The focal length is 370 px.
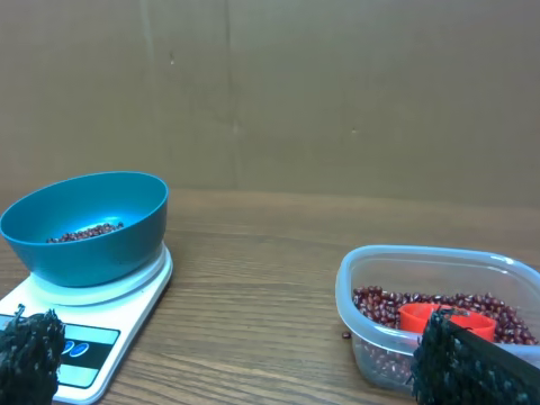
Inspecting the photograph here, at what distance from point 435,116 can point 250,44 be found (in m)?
0.29

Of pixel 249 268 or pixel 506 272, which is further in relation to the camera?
pixel 249 268

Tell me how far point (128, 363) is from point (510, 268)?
33.6 centimetres

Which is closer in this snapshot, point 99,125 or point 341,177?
point 341,177

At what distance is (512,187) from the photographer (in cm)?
57.3

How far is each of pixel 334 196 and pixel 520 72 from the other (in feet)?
0.99

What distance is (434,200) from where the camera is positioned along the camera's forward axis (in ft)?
1.98

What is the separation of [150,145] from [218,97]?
0.535 feet

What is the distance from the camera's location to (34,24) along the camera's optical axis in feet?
1.95

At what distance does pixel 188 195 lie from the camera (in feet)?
2.10

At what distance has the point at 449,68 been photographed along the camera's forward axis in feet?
1.70

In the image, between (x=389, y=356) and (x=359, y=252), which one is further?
(x=359, y=252)

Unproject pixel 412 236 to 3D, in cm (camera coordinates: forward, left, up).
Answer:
(50.5, -19.0, -4.6)

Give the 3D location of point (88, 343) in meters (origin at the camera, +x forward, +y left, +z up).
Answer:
(0.306, 0.158, -0.123)

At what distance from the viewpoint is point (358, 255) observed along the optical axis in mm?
332

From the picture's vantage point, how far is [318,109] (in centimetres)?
57.3

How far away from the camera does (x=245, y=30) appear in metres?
0.54

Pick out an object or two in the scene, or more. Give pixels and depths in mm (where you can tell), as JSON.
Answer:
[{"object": "tub", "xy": [369, 304], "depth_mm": 331}, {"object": "bowl", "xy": [87, 228]}]
